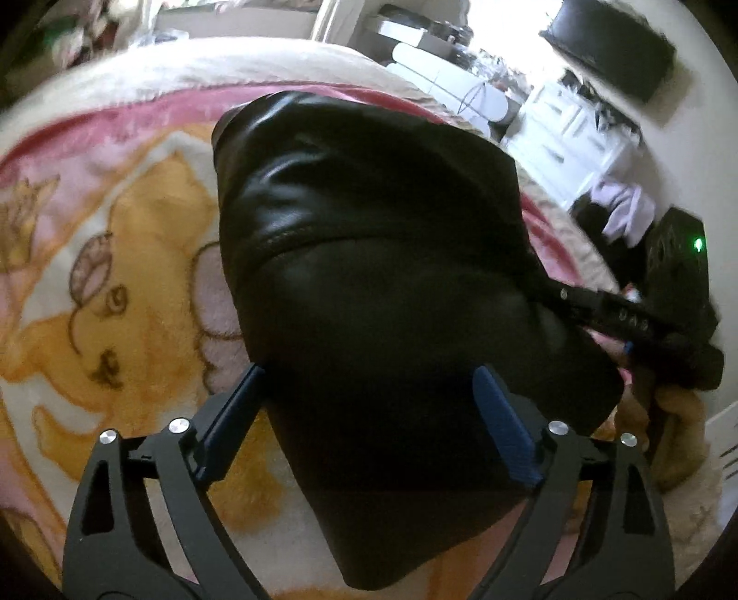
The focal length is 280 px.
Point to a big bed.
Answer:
(139, 93)

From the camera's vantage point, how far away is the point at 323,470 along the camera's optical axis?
0.095 metres

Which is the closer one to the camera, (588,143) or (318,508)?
(318,508)

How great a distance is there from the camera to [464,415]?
104mm

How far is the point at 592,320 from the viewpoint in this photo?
142 millimetres

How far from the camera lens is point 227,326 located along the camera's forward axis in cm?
17.0

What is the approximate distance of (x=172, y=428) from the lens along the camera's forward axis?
0.204 feet

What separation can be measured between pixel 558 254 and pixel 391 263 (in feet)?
1.204

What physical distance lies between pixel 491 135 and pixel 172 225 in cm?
150.5

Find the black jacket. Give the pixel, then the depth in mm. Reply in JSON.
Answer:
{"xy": [378, 286], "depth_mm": 124}

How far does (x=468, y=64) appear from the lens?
1390 millimetres

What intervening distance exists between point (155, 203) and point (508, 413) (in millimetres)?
301

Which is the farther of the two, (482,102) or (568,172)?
(482,102)

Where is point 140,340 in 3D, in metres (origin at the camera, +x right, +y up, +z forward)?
(-0.149, -0.030, 0.140)

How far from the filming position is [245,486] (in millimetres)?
120

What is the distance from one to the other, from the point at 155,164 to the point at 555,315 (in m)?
0.400

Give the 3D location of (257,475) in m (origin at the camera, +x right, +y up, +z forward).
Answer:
(-0.062, -0.101, 0.126)

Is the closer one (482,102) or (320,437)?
(320,437)

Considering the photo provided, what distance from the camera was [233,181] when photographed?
0.150 metres
